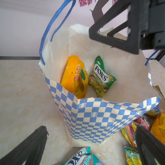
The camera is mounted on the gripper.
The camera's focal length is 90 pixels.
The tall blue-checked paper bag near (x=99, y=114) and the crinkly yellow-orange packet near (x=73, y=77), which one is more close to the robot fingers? tall blue-checked paper bag
